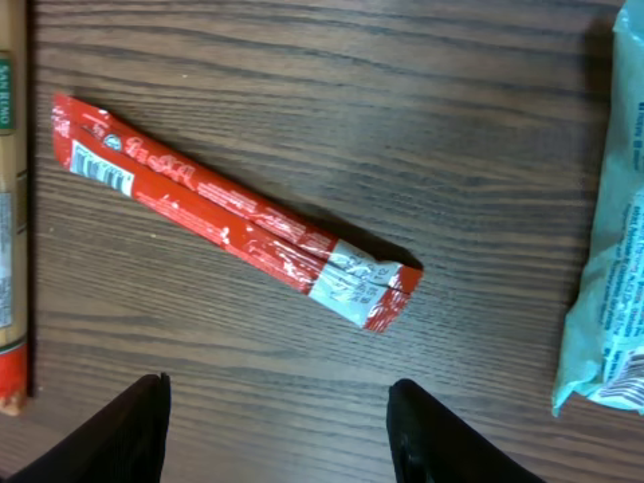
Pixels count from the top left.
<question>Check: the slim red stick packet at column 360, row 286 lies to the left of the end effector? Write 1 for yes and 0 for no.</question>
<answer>0</answer>
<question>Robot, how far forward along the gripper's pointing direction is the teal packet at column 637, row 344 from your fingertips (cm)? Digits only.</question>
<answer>2.9</answer>
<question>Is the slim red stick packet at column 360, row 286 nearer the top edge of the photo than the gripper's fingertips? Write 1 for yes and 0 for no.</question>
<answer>1</answer>
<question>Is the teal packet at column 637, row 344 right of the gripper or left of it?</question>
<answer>right</answer>
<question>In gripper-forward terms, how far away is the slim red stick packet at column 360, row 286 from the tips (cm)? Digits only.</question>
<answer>6.9</answer>
